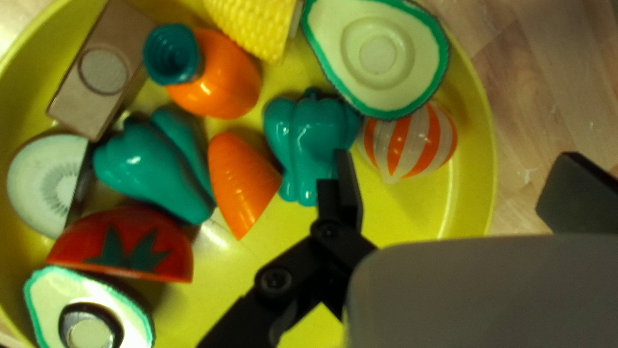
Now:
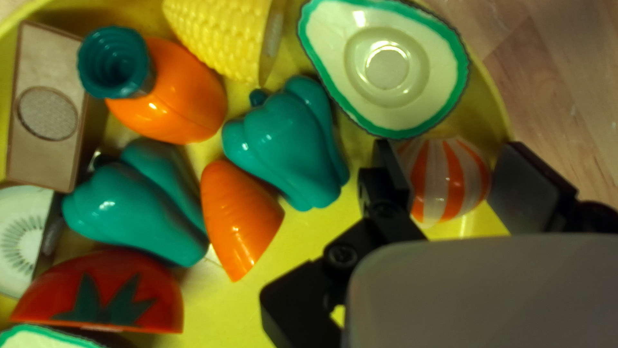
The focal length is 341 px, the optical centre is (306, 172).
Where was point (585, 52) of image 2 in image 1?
[567, 55]
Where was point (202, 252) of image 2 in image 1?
[209, 213]
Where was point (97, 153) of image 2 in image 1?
[125, 114]
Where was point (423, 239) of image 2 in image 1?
on the gripper
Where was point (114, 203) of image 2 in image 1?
[140, 158]
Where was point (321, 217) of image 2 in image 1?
hidden
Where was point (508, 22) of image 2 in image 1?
[496, 23]
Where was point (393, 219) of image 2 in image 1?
on the gripper
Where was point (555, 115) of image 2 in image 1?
[537, 112]
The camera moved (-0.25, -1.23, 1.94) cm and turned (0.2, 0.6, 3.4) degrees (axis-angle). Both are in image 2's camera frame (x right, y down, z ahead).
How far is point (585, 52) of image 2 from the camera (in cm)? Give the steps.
In image 1: (567, 55)
Lens distortion: small
Corrected for the turn = (567, 55) rotated by (-0.2, -0.6, -3.4) degrees = (554, 42)
Parallax in x = 554 - 585 = -31 px
Pixels from centre = 554 - 306 = 248 px
Depth = (focal length × move right - pixels from centre × move ahead) / parallax = (341 × (-0.25) - 248 × 1.94) / (-31) = (-85.25 - 481.12) / (-31) = -566.37 / (-31) = 18.3 cm
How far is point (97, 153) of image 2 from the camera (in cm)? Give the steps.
In image 1: (125, 114)
Lens distortion: small
Corrected for the turn = (125, 114) rotated by (-0.2, -0.6, -3.4) degrees = (117, 126)
Parallax in y = 126 - 153 = -27 px
Pixels from centre = 126 - 172 = -46 px
Depth = (focal length × move down - pixels from centre × move ahead) / parallax = (341 × (-1.23) - (-46) × 1.94) / (-27) = (-419.43 - (-89.24)) / (-27) = -330.19 / (-27) = 12.2 cm
